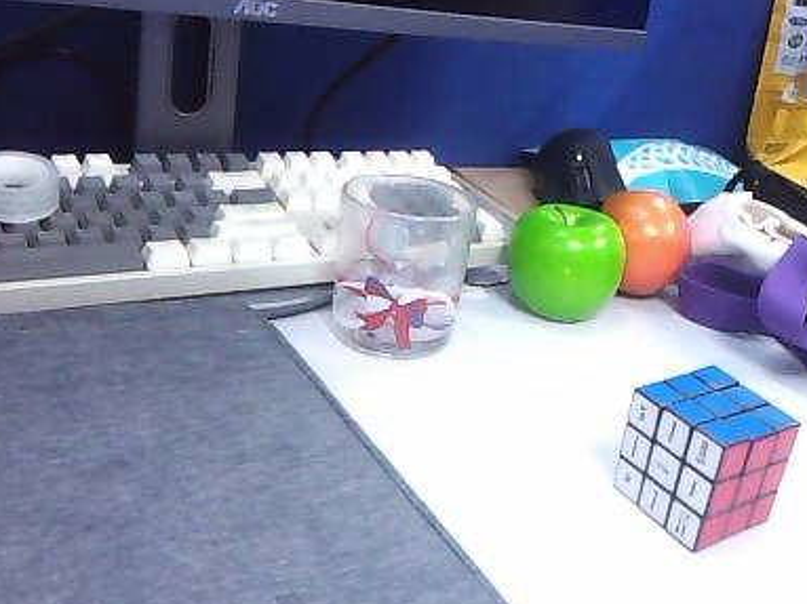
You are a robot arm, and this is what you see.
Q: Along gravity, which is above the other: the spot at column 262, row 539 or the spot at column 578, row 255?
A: the spot at column 578, row 255
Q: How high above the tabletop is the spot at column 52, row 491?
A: 0.022 m
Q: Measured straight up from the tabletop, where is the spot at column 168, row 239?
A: 0.040 m
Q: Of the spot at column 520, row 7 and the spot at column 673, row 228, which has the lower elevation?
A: the spot at column 673, row 228
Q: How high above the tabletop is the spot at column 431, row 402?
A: 0.000 m
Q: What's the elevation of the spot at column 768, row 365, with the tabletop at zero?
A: 0.000 m
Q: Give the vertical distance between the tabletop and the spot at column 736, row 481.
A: 0.034 m
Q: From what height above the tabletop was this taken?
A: 0.265 m
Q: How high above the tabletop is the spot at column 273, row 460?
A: 0.022 m
